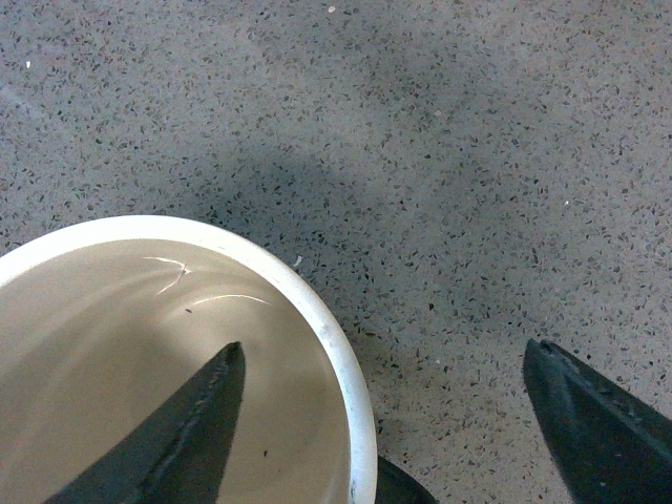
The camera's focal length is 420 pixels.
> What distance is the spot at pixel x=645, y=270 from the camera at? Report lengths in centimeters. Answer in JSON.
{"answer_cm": 18.6}
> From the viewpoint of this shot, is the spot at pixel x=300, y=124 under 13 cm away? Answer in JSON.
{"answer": false}
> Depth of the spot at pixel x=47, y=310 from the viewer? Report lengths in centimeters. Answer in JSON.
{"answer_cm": 10.6}
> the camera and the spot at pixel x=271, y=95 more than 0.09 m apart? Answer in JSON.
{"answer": true}
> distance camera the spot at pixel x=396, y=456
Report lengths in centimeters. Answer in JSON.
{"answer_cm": 17.0}
